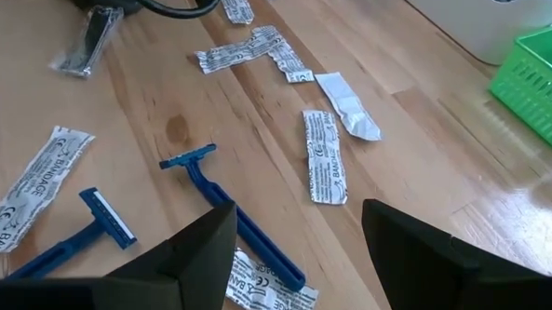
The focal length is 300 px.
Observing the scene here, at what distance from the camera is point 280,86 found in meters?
0.277

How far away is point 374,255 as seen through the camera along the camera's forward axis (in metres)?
0.095

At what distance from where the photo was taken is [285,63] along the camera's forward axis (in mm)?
293

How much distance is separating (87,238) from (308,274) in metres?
0.132

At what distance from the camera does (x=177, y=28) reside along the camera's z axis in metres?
0.300

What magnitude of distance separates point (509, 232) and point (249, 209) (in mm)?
199

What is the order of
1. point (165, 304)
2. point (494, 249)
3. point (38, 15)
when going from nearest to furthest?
point (165, 304)
point (494, 249)
point (38, 15)

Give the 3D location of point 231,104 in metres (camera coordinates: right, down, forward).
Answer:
(-0.038, -0.042, 0.254)

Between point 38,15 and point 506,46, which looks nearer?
point 38,15

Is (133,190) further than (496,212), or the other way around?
(496,212)

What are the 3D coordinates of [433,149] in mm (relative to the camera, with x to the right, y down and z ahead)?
(138, -5, 264)

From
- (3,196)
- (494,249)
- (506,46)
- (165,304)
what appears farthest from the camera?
(506,46)

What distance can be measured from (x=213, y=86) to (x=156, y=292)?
23.3 centimetres

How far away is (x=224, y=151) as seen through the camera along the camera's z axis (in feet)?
0.743

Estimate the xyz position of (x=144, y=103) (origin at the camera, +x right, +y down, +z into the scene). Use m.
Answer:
(-0.104, -0.041, 0.240)

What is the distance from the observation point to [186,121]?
0.237m

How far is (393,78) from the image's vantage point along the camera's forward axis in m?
0.312

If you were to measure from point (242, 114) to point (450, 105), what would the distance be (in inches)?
8.24

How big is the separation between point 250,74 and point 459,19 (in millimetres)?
266

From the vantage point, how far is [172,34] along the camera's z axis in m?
0.294

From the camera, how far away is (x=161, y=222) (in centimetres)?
18.8

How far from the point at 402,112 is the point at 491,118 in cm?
9.7

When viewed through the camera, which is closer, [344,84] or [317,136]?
[317,136]
